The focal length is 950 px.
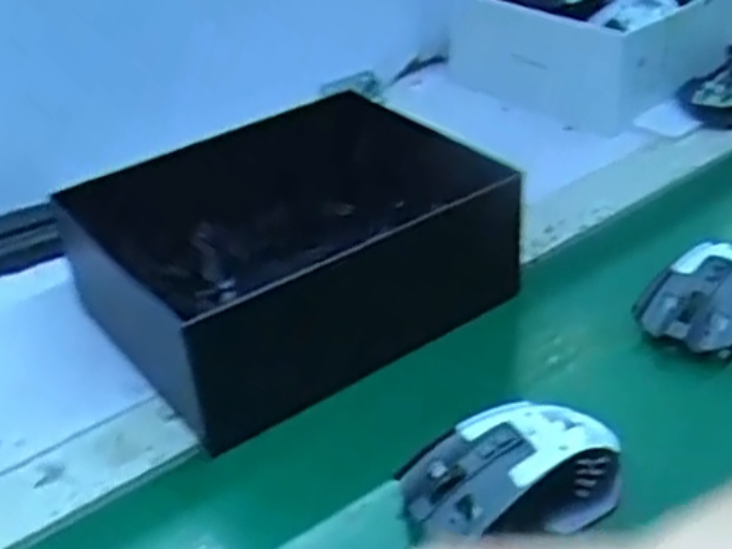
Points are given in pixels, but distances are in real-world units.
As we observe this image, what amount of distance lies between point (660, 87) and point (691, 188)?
0.112 m

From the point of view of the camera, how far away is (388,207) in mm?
664

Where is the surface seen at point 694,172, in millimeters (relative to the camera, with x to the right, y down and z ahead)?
(254, -79, 728)

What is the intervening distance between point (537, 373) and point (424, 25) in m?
0.435

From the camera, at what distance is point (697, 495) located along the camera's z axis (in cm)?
57.1

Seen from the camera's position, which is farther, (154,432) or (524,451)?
(154,432)

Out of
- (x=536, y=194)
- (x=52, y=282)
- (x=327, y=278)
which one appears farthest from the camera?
(x=536, y=194)

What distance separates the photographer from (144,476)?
484 mm

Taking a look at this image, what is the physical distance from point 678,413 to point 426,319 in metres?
0.156

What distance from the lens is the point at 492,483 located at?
0.437m

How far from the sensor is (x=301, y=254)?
0.650 m

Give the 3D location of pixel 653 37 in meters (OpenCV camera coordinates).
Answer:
(0.228, -0.188, 0.749)

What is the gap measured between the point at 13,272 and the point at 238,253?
0.157 meters

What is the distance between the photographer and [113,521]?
1.533 ft

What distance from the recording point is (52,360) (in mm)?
578

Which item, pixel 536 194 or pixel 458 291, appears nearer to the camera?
pixel 458 291

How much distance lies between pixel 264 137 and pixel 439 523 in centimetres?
29.7

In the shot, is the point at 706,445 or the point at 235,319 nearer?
the point at 235,319

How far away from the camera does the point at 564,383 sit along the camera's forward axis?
55.1cm

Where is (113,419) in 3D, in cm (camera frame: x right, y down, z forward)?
(-14.1, 8.1, 53.4)

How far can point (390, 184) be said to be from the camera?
66.0cm

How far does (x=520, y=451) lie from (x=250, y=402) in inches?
6.03

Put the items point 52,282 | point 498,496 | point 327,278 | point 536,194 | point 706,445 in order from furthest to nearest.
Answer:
point 536,194, point 52,282, point 706,445, point 327,278, point 498,496
